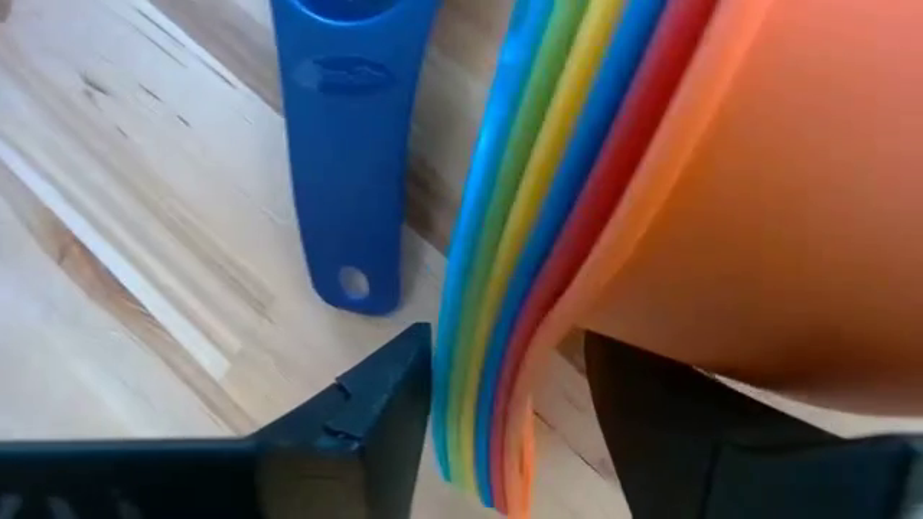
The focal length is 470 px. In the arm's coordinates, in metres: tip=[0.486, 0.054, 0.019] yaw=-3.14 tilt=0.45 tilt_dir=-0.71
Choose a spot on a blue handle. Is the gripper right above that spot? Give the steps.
Blue handle: pixel (351, 42)
Spot straight below the gripper: (514, 340)
Gap right in the picture: about -0.027 m
Gap up in the picture: about 0.062 m
Picture right, in the arm's axes = (cos(yaw), sin(yaw)) = (cos(-3.14), sin(-3.14)) = (-1.000, -0.002)
Picture up, in the arm's axes = (-sin(yaw), cos(yaw)) = (0.002, -1.000)
Move = gap right * picture right + gap up * picture up = -0.027 * (-1.000, -0.002) + 0.062 * (0.002, -1.000) = (0.027, -0.062) m
Target = tip + move = (0.486, 0.054) + (0.027, -0.062) = (0.513, -0.008) m
Length of the move = sqrt(0.027^2 + (-0.062)^2) = 0.068 m
Lined up (within 0.02 m)? 0.068 >= 0.02, so no
